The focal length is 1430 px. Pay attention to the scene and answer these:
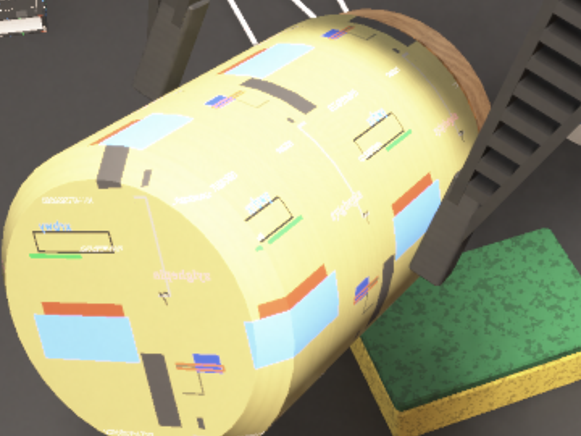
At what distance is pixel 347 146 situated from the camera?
348 millimetres

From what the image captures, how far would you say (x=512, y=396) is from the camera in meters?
0.638

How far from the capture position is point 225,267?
31.0 cm

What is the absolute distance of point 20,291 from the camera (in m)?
0.343

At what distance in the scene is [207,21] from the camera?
83.1cm

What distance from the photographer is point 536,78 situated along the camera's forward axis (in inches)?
13.04

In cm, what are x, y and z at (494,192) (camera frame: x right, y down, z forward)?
(4.9, -0.6, 34.2)

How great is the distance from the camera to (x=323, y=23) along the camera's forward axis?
39.9 centimetres

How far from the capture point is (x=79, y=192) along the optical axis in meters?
0.322

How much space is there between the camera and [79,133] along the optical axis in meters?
0.772
